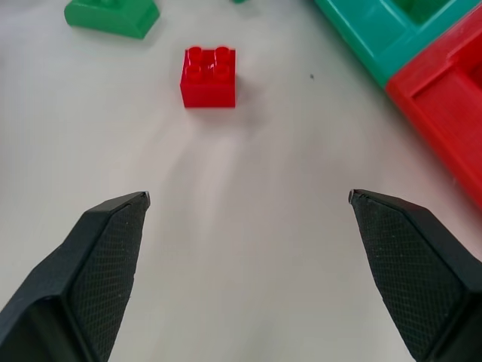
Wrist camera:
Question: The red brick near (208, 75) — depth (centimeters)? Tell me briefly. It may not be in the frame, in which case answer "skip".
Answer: Close to 18.3 cm.

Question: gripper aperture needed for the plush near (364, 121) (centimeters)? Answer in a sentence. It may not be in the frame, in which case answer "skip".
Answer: skip

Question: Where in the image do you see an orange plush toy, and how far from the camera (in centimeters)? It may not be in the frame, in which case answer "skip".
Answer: skip

